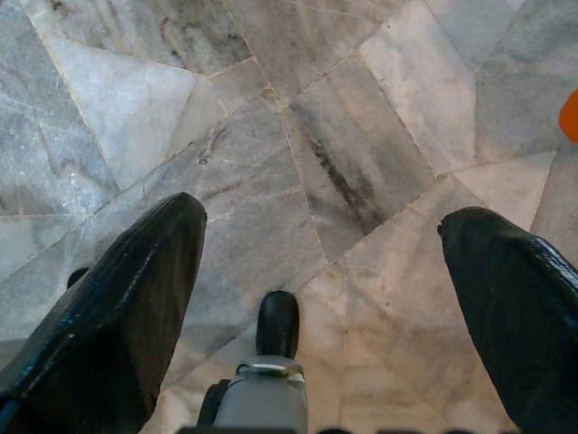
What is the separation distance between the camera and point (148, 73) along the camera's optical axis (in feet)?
2.20

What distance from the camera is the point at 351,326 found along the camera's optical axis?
2.181ft

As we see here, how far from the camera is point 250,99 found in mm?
671

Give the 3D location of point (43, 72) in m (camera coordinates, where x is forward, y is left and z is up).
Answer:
(0.669, 0.434, 0.255)

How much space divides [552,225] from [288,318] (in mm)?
498

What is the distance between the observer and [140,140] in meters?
0.67

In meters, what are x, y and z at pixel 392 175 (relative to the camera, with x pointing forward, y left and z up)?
(0.674, -0.184, 0.074)

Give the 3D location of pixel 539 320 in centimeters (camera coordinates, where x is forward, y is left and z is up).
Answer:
(6.7, -4.4, -1.8)

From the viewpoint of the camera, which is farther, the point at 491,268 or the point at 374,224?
the point at 374,224

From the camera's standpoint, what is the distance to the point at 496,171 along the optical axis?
678 millimetres

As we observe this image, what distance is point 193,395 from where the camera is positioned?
654 mm

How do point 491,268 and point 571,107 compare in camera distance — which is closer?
point 491,268

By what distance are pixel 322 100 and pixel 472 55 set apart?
0.29 m

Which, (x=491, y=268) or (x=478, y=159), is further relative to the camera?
(x=478, y=159)

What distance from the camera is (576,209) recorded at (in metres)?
0.68

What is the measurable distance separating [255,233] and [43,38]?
511mm

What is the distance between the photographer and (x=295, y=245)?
2.190 feet

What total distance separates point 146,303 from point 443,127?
70.4 cm

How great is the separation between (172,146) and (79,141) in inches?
6.40

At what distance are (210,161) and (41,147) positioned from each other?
0.975 ft

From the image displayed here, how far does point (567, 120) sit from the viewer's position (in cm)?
64.8
